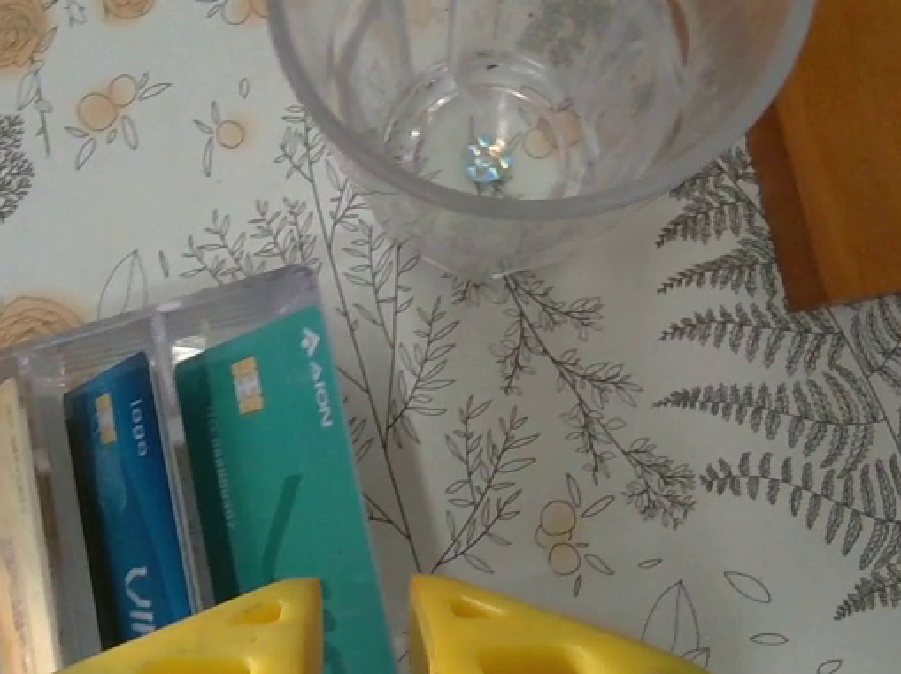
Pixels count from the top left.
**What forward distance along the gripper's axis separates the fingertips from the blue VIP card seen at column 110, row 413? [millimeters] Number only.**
62

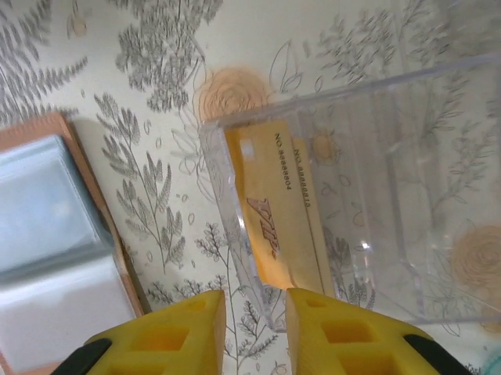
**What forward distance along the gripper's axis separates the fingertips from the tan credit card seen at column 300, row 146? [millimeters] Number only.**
46

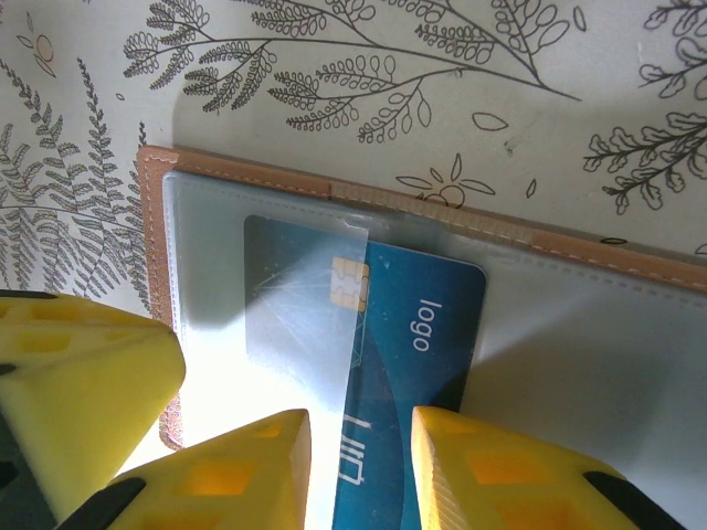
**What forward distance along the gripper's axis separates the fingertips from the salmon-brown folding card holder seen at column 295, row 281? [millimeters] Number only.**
21

